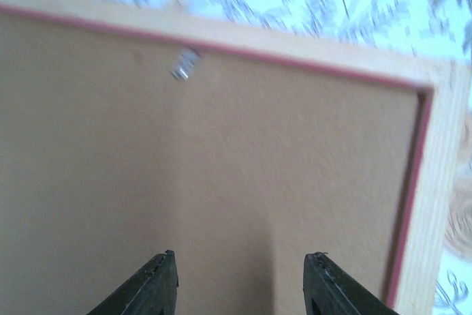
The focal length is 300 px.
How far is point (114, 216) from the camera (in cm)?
14.2
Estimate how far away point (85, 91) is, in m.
0.154
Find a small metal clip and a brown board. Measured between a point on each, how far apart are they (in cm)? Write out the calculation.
Small metal clip: at (189, 54), depth ≈ 15.0 cm
Brown board: at (116, 163), depth ≈ 14.5 cm
Difference in the image plane ≈ 6.5 cm
Depth difference = 15.0 - 14.5 = 0.5 cm
Distance = √(difference in the image plane² + depth difference²) = √(6.5² + 0.5²) = 6.5 cm
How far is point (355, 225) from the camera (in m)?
0.130
